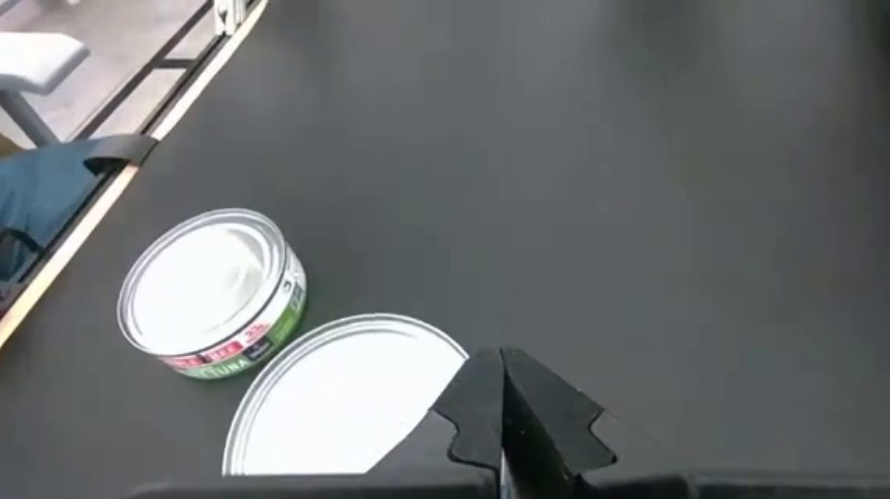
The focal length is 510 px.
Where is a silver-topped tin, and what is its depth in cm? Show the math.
Location: (217, 285)
Endpoints: (138, 347), (288, 247)
Size in pixels = sqrt((288 - 138)**2 + (347 - 247)**2) = 180 px
Real size ~ 8.1 cm
Depth = focal length * real size / size in pixels = 510 * 8.1 / 180 = 22.9 cm
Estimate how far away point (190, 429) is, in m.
0.237
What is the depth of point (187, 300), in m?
0.241
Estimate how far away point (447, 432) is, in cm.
6.7
